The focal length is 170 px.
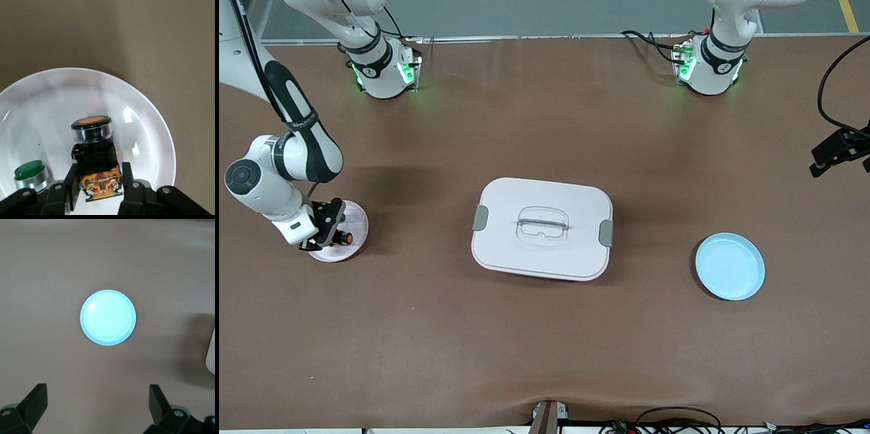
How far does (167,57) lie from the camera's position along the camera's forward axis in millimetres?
160

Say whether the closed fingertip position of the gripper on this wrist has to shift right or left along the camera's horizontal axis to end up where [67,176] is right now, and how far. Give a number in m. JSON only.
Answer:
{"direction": "left", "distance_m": 0.024}

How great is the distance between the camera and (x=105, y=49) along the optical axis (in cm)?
15.8

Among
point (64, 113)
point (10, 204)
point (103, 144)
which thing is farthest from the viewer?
point (64, 113)

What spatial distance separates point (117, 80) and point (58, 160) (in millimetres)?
96

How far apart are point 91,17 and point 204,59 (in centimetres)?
11.2

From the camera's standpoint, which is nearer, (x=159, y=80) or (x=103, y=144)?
(x=103, y=144)

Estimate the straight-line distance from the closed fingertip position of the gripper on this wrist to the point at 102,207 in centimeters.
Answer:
4.4

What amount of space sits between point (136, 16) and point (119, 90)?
6.8 centimetres

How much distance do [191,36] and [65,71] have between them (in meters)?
0.118

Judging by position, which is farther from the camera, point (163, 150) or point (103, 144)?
point (163, 150)

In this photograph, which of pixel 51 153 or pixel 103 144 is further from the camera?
pixel 51 153

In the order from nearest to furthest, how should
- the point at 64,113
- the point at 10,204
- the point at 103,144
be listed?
the point at 10,204 < the point at 103,144 < the point at 64,113

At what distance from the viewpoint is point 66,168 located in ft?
0.560

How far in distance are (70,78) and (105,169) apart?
0.082m

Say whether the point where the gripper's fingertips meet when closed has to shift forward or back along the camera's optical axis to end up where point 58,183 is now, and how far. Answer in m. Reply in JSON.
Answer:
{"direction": "back", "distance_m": 0.045}

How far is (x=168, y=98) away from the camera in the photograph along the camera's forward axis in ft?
0.545

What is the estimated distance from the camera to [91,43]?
15.7 centimetres

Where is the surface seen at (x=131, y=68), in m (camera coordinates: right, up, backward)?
(0.023, 0.036, -0.161)

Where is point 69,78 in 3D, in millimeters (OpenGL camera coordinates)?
(-32, 25, -149)

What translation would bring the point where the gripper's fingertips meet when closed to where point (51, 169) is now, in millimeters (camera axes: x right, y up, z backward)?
(-49, -1, -7)

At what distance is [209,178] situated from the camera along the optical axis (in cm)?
18.0

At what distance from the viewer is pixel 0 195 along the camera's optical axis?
0.543ft

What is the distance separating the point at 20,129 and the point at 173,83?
150 millimetres

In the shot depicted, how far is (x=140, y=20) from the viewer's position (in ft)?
0.507

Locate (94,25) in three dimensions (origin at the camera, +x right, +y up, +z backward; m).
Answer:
(-0.012, 0.074, -0.154)

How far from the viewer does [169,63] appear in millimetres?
161
